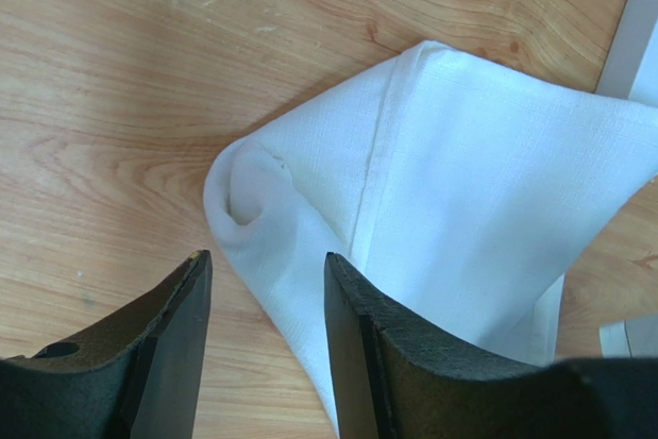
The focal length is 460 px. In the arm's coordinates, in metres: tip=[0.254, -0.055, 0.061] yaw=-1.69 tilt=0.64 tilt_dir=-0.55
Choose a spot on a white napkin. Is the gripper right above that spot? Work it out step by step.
White napkin: at (451, 171)
Where the gripper would land: (228, 206)
Gap right in the picture ≈ 0.099 m
Gap up in the picture ≈ 0.015 m
Picture right, in the arm's axes = (cos(yaw), sin(yaw)) = (cos(-1.69), sin(-1.69)) = (-0.119, -0.993)
Picture up, in the arm's axes = (-sin(yaw), cos(yaw)) = (0.993, -0.119)
Move = gap right · picture right + gap up · picture up = 0.099 · (-0.119, -0.993) + 0.015 · (0.993, -0.119) = (0.003, -0.100) m
Goal = tip + move = (0.254, -0.055) + (0.003, -0.100) = (0.257, -0.155) m
Distance to move = √(0.003² + (-0.100)²) = 0.100 m
Lined up (within 0.02 m)? 0.100 ≥ 0.02, so no
